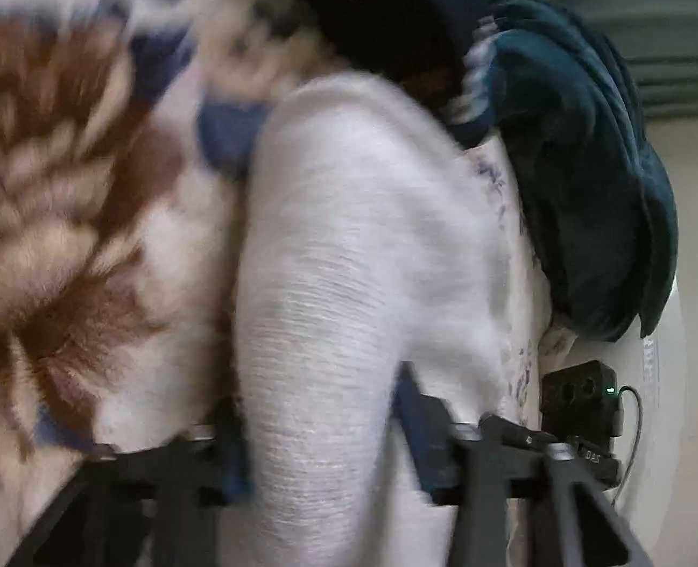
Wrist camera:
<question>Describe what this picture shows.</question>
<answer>A slightly blurry view past dark gripper fingers shows a white knit cloth item beside a brown and cream plush fabric, with dark teal cloth and a black electronic device at the right.</answer>
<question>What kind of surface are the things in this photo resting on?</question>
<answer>They are on a soft surface covered with patterned fabric, like a bed.</answer>
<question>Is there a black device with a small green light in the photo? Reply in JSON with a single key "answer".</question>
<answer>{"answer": "yes"}</answer>
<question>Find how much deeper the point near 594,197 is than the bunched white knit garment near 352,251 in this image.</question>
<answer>324 mm</answer>
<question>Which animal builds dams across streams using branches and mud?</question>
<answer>The beaver</answer>
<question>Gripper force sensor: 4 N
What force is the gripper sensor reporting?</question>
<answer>4 N</answer>
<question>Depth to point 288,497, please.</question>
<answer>75 mm</answer>
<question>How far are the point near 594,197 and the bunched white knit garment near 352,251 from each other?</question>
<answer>537 mm</answer>
